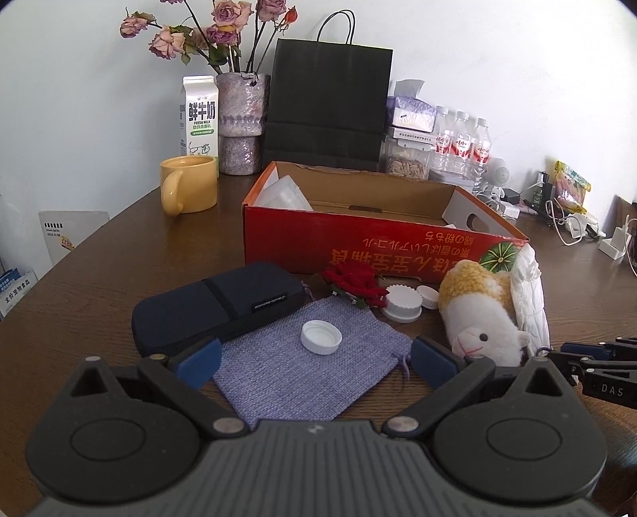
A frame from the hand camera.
(1) Which has more distance from the camera: the white bottle cap at pixel (321, 337) or the open red cardboard box at pixel (358, 242)?
Solution: I'd go with the open red cardboard box.
(2) Which has more distance from the camera: the dark zip case at pixel (214, 306) or the black paper bag at pixel (326, 107)?
Solution: I'd go with the black paper bag.
(3) Which has more distance from the camera: the yellow mug at pixel (188, 185) or the point at (427, 154)?
Solution: I'd go with the point at (427, 154).
(4) Which has more distance from the camera: the plush sheep at pixel (477, 314) or the white twin-lid case at pixel (401, 304)?
Solution: I'd go with the white twin-lid case.
